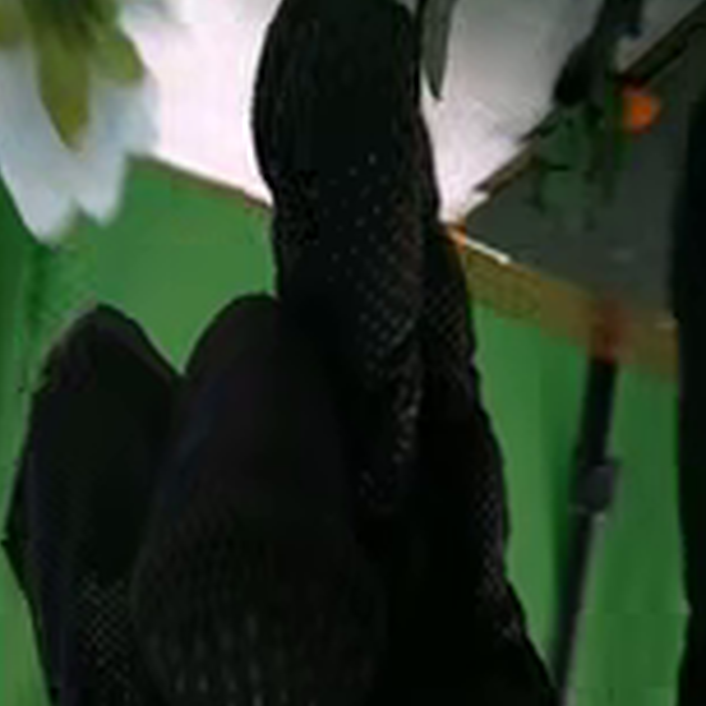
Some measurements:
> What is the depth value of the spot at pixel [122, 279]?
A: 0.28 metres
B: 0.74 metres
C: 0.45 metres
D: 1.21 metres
D: 1.21 metres
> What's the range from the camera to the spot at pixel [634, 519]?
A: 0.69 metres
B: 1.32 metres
B: 1.32 metres
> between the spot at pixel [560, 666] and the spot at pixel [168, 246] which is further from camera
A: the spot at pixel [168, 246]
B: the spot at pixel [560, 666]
A: the spot at pixel [168, 246]
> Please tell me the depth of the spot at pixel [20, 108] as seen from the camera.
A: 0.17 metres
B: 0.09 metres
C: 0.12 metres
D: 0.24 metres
C: 0.12 metres
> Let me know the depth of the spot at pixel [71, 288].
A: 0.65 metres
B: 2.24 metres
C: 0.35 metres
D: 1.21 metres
D: 1.21 metres
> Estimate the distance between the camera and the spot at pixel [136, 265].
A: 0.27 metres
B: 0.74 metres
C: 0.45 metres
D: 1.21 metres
D: 1.21 metres
